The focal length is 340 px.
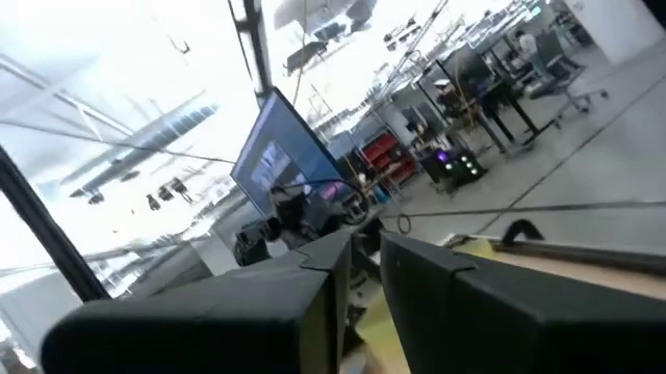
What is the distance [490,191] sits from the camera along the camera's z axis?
3.861 metres

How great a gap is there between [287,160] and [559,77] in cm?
460.0

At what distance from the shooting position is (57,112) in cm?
294.7

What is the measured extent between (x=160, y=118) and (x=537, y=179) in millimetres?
3950

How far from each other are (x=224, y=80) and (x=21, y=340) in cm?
322.0

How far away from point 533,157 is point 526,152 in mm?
346

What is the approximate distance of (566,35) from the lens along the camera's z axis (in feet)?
13.994

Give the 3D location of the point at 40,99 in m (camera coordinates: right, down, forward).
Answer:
(-2.420, -0.740, 2.763)

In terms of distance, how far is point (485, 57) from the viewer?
4328 mm

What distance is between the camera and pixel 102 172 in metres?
3.557

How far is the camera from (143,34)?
2903mm

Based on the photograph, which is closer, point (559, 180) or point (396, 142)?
point (559, 180)

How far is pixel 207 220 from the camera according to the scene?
4221 millimetres

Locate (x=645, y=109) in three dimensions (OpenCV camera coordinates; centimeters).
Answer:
(295.0, -74.7, 315.9)

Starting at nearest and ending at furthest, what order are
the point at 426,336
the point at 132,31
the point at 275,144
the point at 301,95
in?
the point at 426,336
the point at 275,144
the point at 132,31
the point at 301,95

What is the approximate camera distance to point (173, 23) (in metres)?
2.993

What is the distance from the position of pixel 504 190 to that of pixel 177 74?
362.6 centimetres

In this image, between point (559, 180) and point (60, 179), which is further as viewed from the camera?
point (60, 179)

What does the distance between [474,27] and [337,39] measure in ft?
5.754

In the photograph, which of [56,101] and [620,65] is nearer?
[56,101]

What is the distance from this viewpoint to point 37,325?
3.212m

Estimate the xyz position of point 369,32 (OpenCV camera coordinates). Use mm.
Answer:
(461, -1953, 4208)

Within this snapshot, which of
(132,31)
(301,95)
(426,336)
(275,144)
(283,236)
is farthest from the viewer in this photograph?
(301,95)
